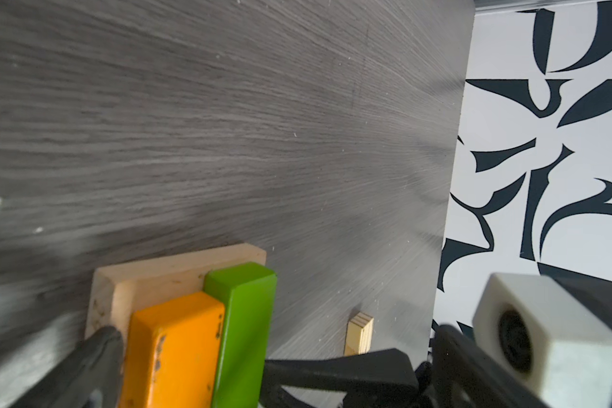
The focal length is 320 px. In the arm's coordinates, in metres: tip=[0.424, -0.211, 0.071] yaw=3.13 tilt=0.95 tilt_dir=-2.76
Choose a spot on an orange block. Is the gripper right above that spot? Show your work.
Orange block: pixel (173, 331)
Spot straight below the gripper: (204, 314)
Gap right in the picture: about -0.012 m
Gap up in the picture: about 0.000 m
Picture right, in the arm's axes = (cos(yaw), sin(yaw)) = (cos(3.13), sin(3.13)) = (-1.000, 0.012)
Picture up, in the arm's axes = (-sin(yaw), cos(yaw)) = (-0.012, -1.000)
Move = gap right * picture right + gap up * picture up = -0.012 * (-1.000, 0.012) + 0.000 * (-0.012, -1.000) = (0.012, 0.000) m
Target = tip + move = (0.424, -0.211) + (0.012, 0.000) = (0.436, -0.211) m
Distance to move = sqrt(0.012^2 + 0.000^2) = 0.012 m
Lined up (within 0.02 m)? 0.012 < 0.02, so yes
